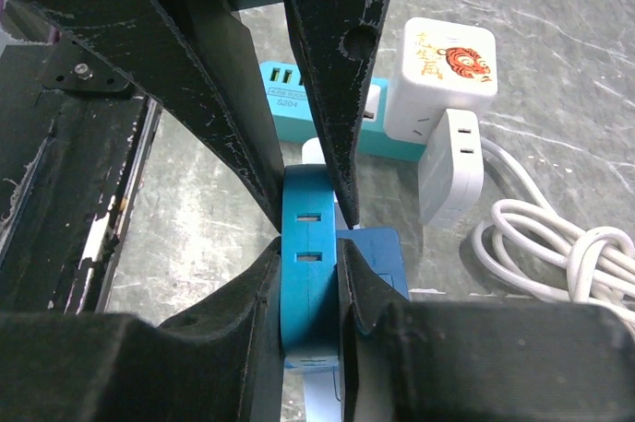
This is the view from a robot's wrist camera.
Operator: Tool tip moves 440 millimetres along its heading. Still short of the teal power strip at (x=282, y=80) afterwards?
[A] Yes [B] No
Robot: B
Operator: Give the horizontal offset in the image from the fingertips to the white cube socket at (x=443, y=78).
[A] left by 68 millimetres [B] right by 68 millimetres
Robot: B
Operator: How far ahead of the fingertips, along the approach axis, is the white cube socket at (x=443, y=78)?
[A] 115 millimetres [B] 65 millimetres
Robot: A
Operator: Left or right: which way must the jaws travel to line up with the teal power strip at (x=282, y=80)?
[A] left [B] right
Robot: A
